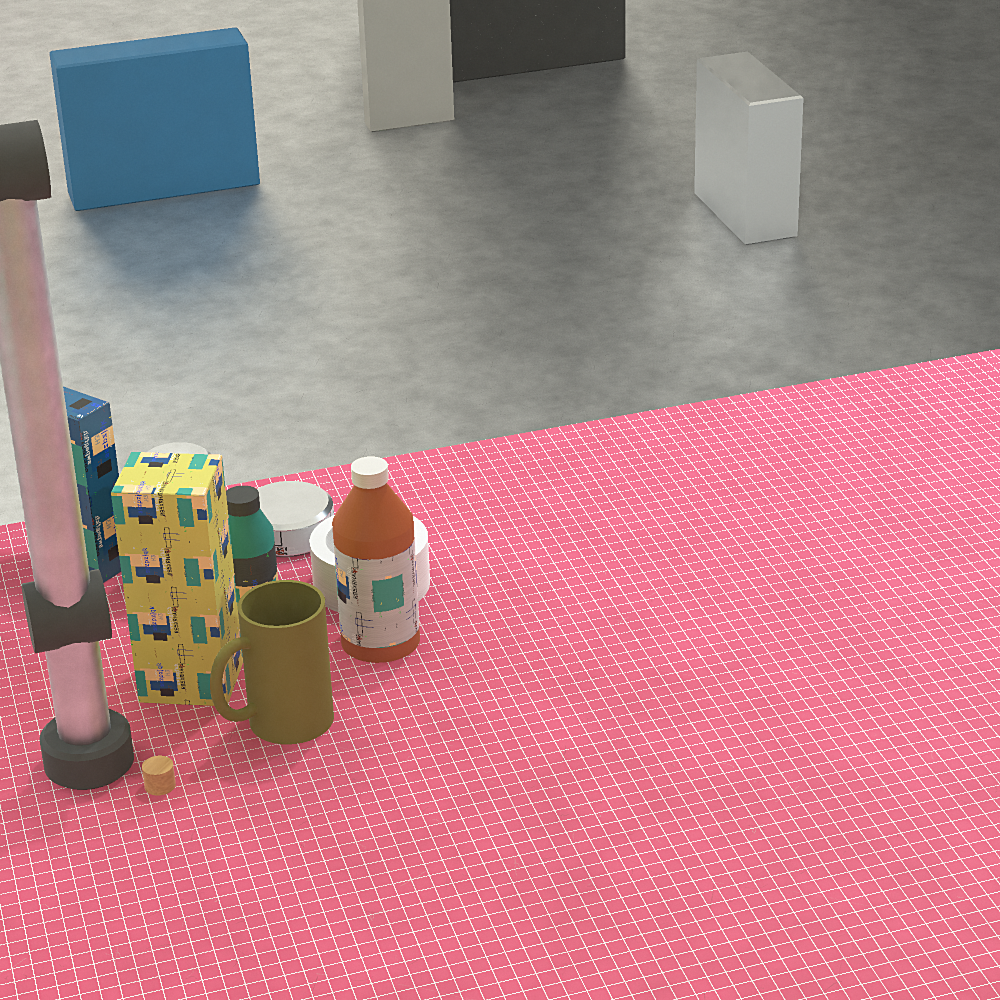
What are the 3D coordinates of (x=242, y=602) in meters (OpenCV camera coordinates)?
(-0.203, 0.081, 1.810)

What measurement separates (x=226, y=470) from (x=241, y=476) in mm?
31

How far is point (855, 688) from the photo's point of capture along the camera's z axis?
187.9 cm

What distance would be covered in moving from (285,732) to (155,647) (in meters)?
0.130

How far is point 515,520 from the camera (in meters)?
2.119

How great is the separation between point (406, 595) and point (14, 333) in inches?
17.67

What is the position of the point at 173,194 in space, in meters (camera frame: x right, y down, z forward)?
(-0.617, -0.577, 4.339)

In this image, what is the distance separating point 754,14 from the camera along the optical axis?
5143 millimetres

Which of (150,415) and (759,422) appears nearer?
(759,422)

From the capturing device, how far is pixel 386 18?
4.488 meters

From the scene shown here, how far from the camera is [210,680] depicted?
1791 millimetres

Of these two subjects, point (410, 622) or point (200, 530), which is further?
point (410, 622)

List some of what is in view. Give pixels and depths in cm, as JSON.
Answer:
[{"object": "box", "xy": [176, 574], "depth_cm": 181.8}, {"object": "cylinder", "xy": [158, 775], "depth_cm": 177.3}]

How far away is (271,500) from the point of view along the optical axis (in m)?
2.094

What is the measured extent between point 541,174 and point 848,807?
278.7cm

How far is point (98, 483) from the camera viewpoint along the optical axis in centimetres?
200.2

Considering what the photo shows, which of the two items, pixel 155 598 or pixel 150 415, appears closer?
pixel 155 598

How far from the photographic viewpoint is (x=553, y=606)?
199.5cm
